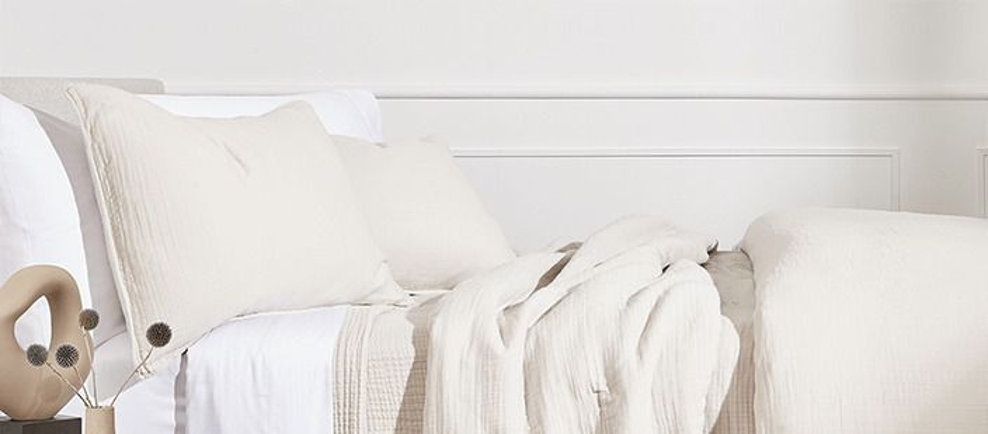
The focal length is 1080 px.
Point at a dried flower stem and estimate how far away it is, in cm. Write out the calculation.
Location: (91, 367)
Edges: (84, 330), (97, 405)
Size in pixels = √((97 − 84)² + (405 − 330)²) = 76 px
Real size ≈ 10.3 cm
Depth = focal length × real size ÷ size in pixels = 1080 × 10.3 ÷ 76 = 146.4 cm
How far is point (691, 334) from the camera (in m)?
1.607
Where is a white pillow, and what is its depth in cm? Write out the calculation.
Location: (225, 217)
Edges: (90, 163), (407, 298)
Size in pixels = √((407 − 90)² + (298 − 163)²) = 345 px
Real size ≈ 55.0 cm
Depth = focal length × real size ÷ size in pixels = 1080 × 55.0 ÷ 345 = 172.2 cm
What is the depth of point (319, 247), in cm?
181.1
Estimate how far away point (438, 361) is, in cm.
160.0
